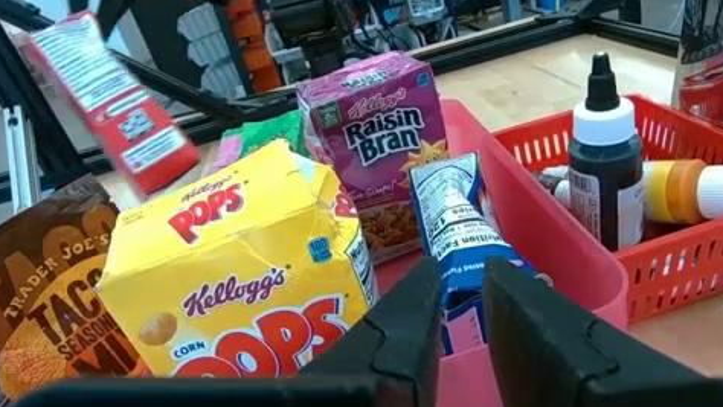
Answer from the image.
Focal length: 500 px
please estimate depth for the point at (508, 354)
A: 3 cm
B: 2 cm
C: 5 cm
D: 8 cm
D
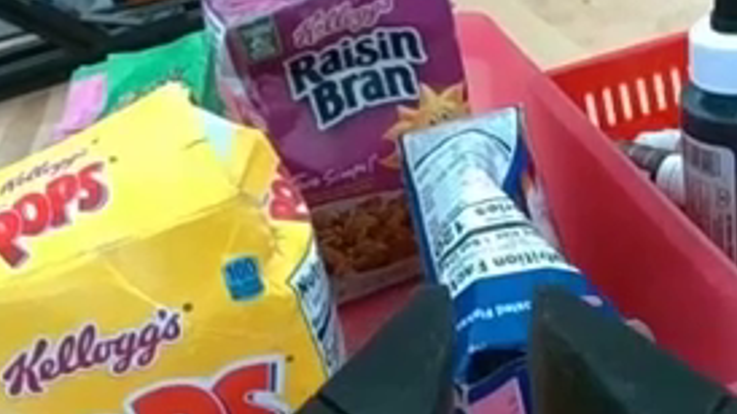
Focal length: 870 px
please estimate depth for the point at (719, 288)
A: 19 cm
B: 46 cm
C: 29 cm
A
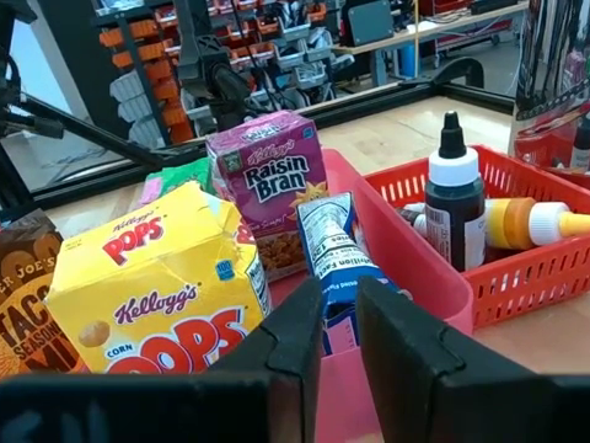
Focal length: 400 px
please estimate depth for the point at (559, 359)
A: 2 cm
B: 5 cm
C: 10 cm
D: 21 cm
D
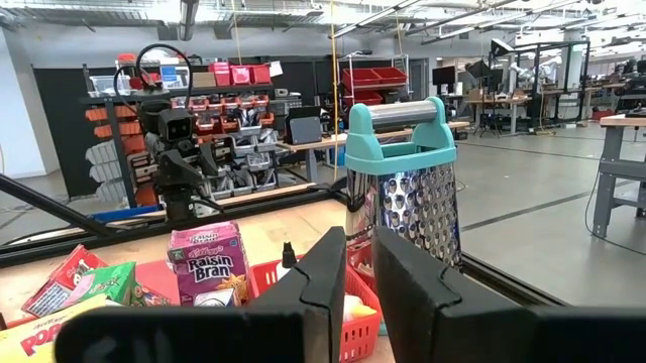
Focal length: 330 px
please estimate depth for the point at (457, 87)
A: 439 cm
B: 939 cm
A
